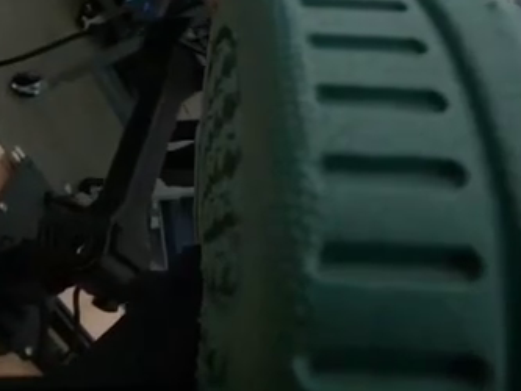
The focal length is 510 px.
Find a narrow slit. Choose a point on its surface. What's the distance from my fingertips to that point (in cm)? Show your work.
Where the fingertips would meet: pixel (244, 277), depth ≈ 11.0 cm
Narrow slit: pixel (387, 97), depth ≈ 5.7 cm
Forward = object depth - fingertip depth = 5.7 - 11.0 = -5.3 cm
Right of the fingertips ≈ 1.1 cm
Down from the fingertips ≈ -2.9 cm
Distance = √(forward² + right² + down²) = √((-5.3)² + 1.1² + (-2.9)²) = 6.1 cm
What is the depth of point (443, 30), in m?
0.064
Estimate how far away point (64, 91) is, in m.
2.666
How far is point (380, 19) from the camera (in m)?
0.066
